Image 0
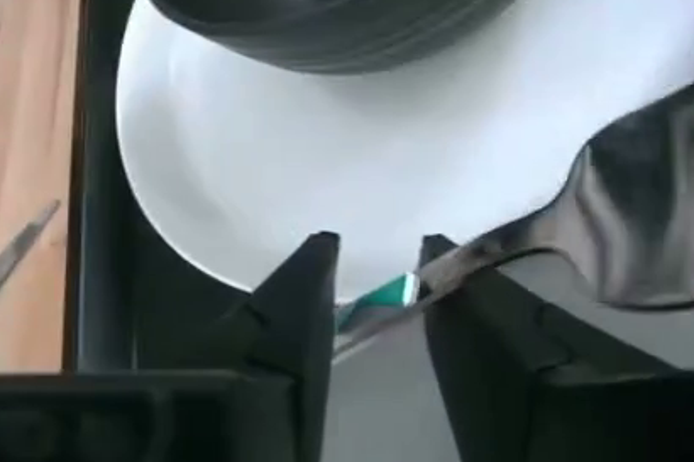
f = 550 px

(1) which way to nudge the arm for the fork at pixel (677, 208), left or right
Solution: Right.
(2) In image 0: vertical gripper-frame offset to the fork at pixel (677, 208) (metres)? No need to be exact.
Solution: 0.02 metres up.
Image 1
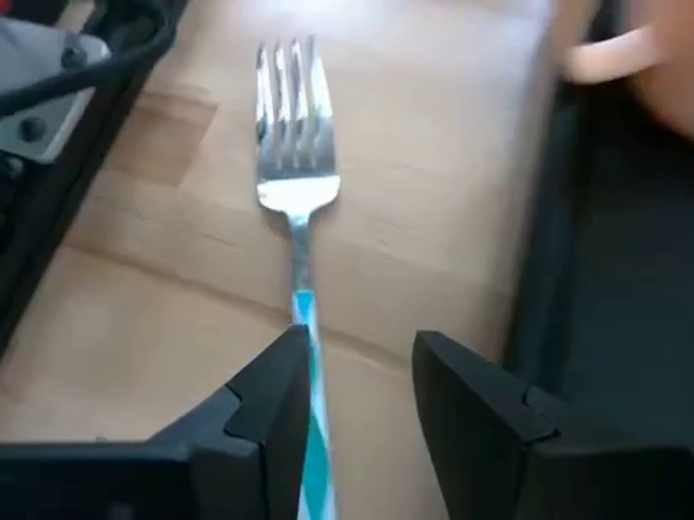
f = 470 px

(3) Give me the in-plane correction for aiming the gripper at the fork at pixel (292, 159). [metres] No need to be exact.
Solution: 0.02 metres left, then 0.03 metres up.
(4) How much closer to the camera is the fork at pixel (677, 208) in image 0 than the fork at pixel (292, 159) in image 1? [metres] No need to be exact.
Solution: 0.08 metres.
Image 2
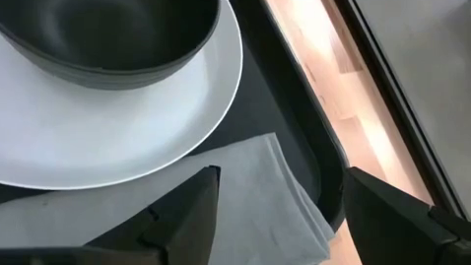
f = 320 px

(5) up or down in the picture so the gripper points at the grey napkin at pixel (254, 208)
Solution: Down.
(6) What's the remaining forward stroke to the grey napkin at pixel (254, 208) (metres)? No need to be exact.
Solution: 0.12 metres.
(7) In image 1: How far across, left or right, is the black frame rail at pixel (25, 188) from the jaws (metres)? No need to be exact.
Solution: 0.11 metres left.
